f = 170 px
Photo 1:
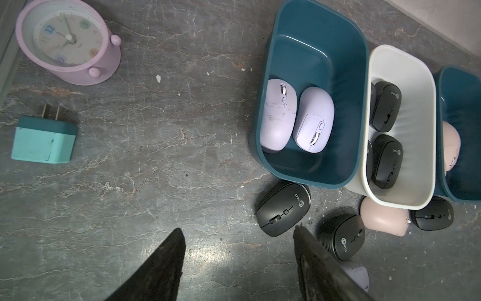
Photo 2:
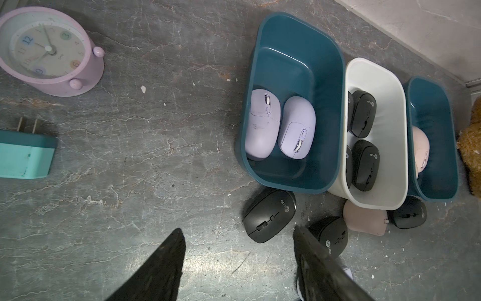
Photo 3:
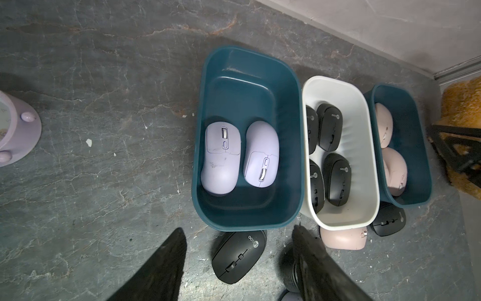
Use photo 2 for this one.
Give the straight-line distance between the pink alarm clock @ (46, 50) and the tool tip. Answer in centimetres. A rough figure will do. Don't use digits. twenty-eight centimetres
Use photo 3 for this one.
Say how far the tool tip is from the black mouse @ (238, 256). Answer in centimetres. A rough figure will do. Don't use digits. eighteen centimetres
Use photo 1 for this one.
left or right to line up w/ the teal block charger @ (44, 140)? left
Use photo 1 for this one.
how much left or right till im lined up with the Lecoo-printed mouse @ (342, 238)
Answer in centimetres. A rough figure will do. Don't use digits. right seventeen centimetres
